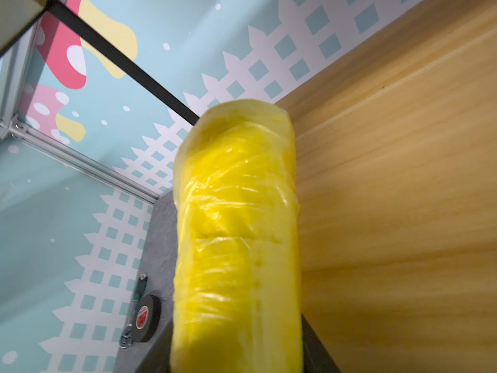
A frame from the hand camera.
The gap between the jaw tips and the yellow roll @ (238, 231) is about 0.04m.
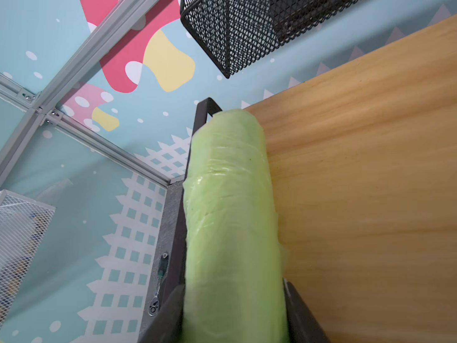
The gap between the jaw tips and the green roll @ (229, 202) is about 0.04m.
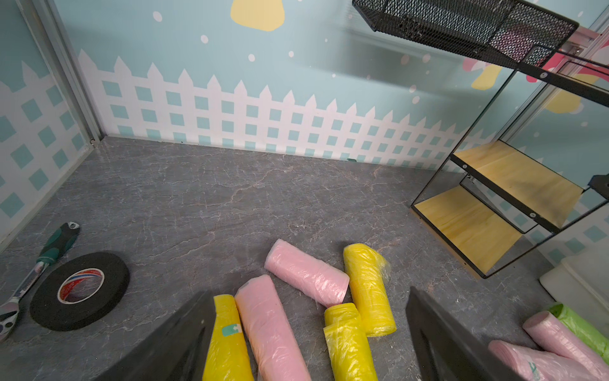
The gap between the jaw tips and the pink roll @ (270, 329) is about 0.21m.
